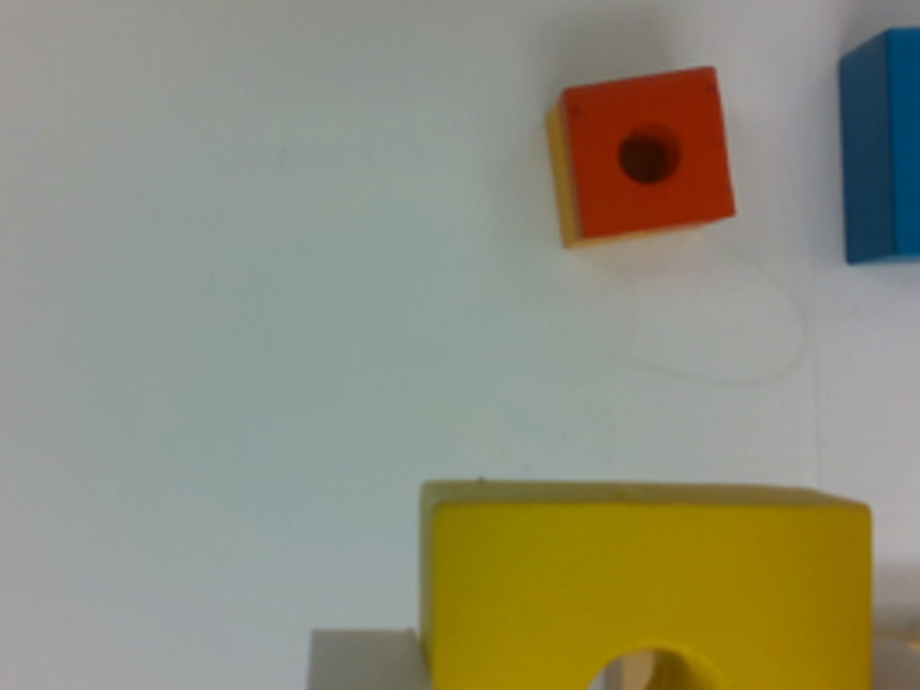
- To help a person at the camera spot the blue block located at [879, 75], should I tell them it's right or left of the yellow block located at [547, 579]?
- Right.
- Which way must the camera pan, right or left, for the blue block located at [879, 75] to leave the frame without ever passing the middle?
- Left.
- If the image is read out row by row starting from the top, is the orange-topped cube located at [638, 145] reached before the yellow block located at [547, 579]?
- Yes.
